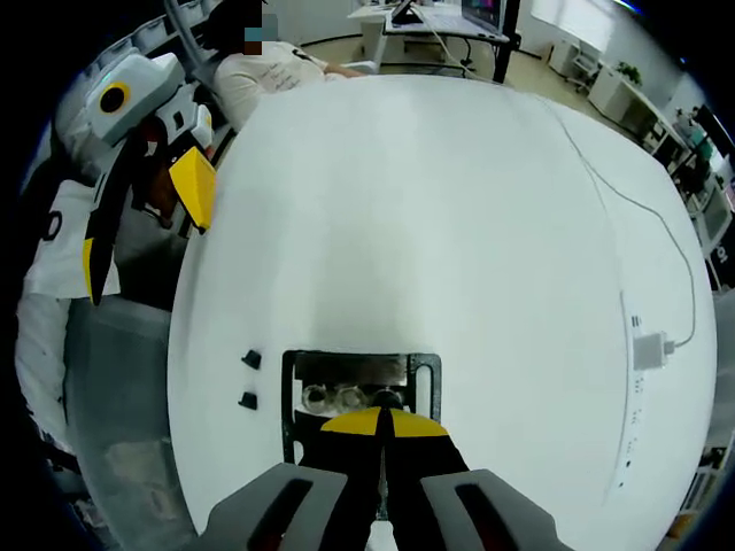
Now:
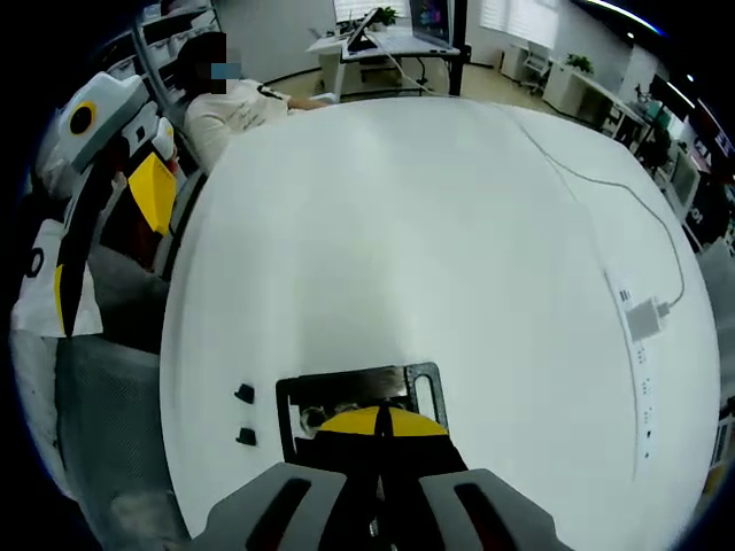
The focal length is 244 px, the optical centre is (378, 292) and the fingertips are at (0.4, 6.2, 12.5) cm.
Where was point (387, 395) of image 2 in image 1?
[388, 383]
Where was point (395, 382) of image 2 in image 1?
[398, 372]
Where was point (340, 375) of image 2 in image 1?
[345, 357]
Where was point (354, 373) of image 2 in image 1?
[358, 356]
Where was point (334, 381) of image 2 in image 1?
[338, 362]
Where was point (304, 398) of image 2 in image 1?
[308, 377]
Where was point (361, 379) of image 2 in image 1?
[364, 363]
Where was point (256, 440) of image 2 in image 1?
[257, 405]
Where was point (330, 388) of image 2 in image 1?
[333, 368]
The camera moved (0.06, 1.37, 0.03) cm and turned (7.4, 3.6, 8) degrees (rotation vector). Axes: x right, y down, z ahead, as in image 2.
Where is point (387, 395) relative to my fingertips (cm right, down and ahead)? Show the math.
Same point in image 1: (388, 383)
Lens distortion: small
Corrected for the turn = (388, 383) rotated by (-7.4, -3.6, -8) degrees = (388, 419)
Disparity in y = 419 − 395 = 24 px
Pixels from centre = 419 − 292 = 127 px
Depth = (focal length × move down − pixels from centre × move ahead) / disparity = (244 × 1.37 − 127 × 0.03) / 24 = (334.28 − 3.81) / 24 = 330.47 / 24 = 13.8 cm
Right of the camera ≈ 0.5 cm
Down from the camera ≈ 6.2 cm
Offset = (right, down, depth) − fingertips = (0.5, 6.2, 13.8) − (0.4, 6.2, 12.5) = (0.1, 0.0, 1.3) cm
If I closed now, would that point be between the fingertips? maybe
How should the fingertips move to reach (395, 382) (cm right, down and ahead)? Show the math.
Same point in image 1: (398, 372)
Lens distortion: small
Corrected for the turn = (398, 372) rotated by (-7.4, -3.6, -8) degrees = (397, 405)
Disparity in y = 405 − 382 = 23 px
Pixels from centre = 405 − 292 = 113 px
Depth = (focal length × move down − pixels from centre × move ahead) / disparity = (244 × 1.37 − 113 × 0.03) / 23 = (334.28 − 3.39) / 23 = 330.89 / 23 = 14.4 cm
Right of the camera ≈ 1.1 cm
Down from the camera ≈ 5.6 cm
Offset = (right, down, depth) − fingertips = (1.1, 5.6, 14.4) − (0.4, 6.2, 12.5) = (0.7, -0.6, 1.9) cm
If I closed now, would that point be between the fingertips? no
